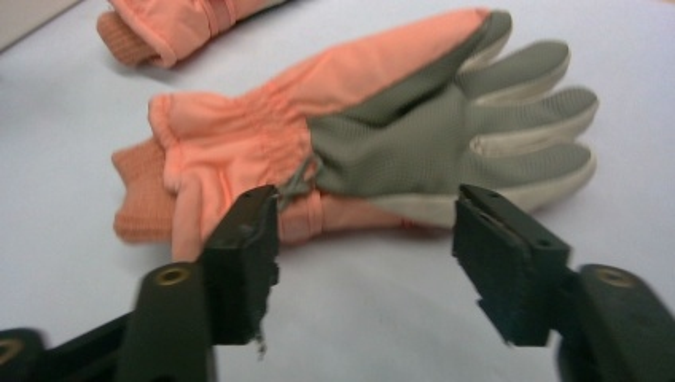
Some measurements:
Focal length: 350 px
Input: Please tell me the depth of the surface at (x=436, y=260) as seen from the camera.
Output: 6.2 inches
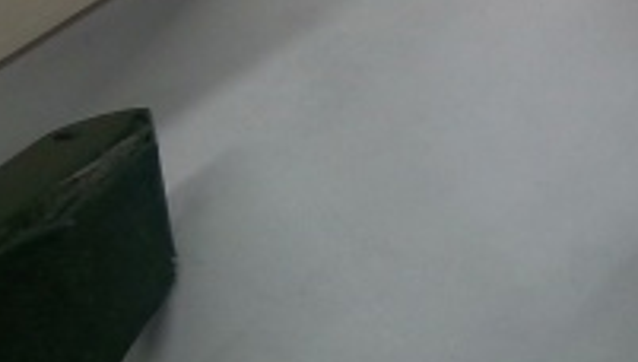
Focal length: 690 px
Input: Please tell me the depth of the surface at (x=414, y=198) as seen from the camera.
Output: 4.2 inches
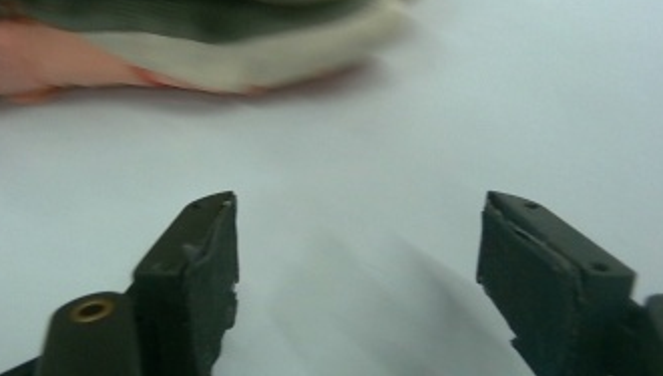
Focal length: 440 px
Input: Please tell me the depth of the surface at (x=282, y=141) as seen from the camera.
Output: 6.0 inches
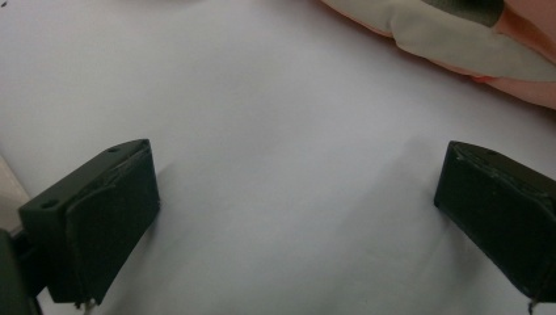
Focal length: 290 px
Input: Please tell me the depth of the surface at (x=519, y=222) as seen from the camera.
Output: 2.5 inches
